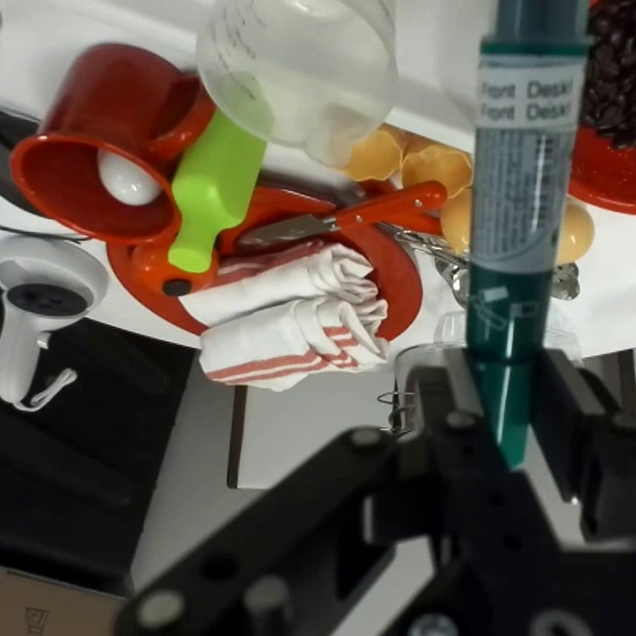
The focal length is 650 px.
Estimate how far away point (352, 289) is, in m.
0.495
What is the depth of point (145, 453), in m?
1.124
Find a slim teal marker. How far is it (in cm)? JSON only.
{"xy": [536, 47], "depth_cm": 12.2}
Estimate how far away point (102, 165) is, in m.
0.354
